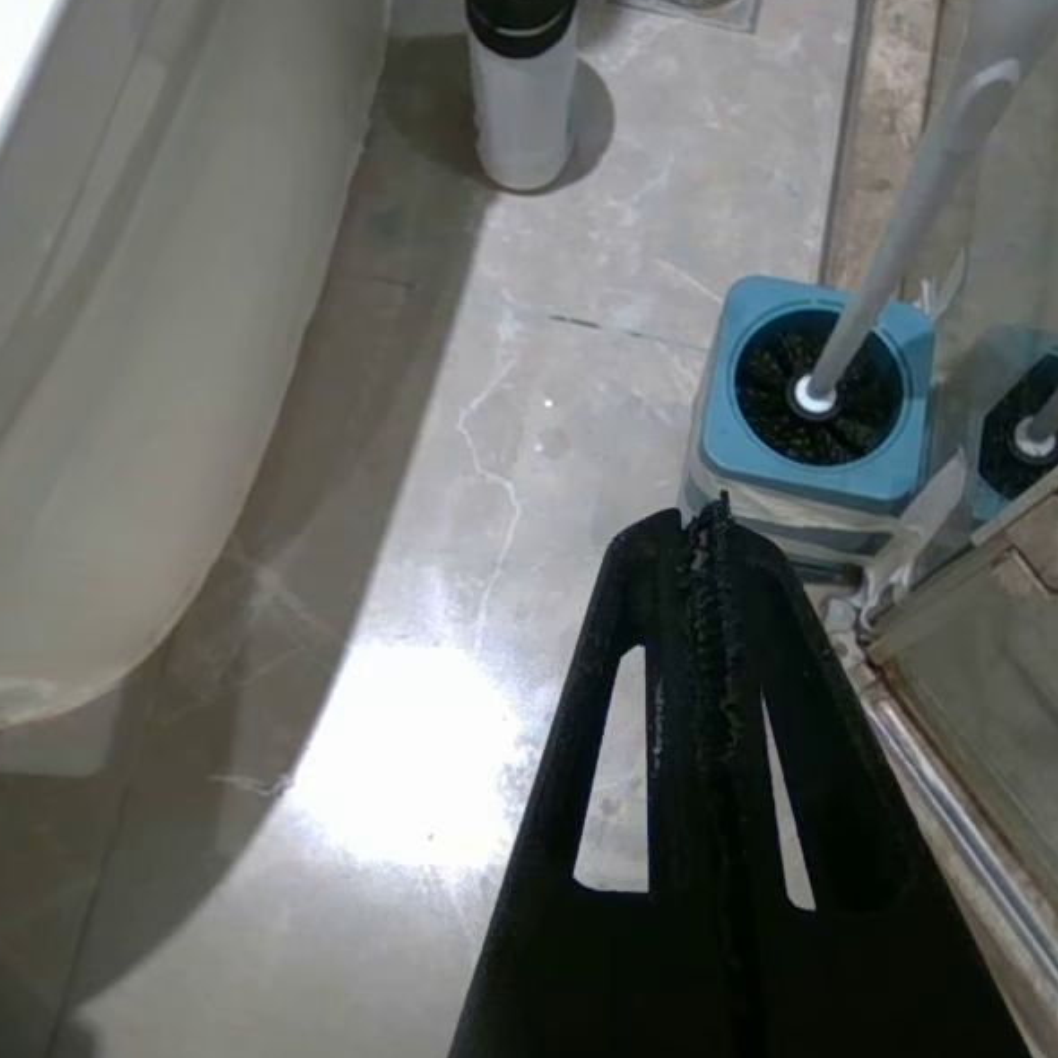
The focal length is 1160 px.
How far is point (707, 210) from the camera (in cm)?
75.3
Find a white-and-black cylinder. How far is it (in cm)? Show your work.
Location: (524, 69)
Opposite edges: (472, 77), (576, 77)
Apparent span = 576 − 472 = 104 px
True span ≈ 5.9 cm
Depth = focal length × true span ÷ apparent span = 1160 × 5.9 ÷ 104 = 65.8 cm
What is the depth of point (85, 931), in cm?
62.6
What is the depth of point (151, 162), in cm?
39.3
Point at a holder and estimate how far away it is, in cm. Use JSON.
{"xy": [746, 459], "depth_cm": 51.8}
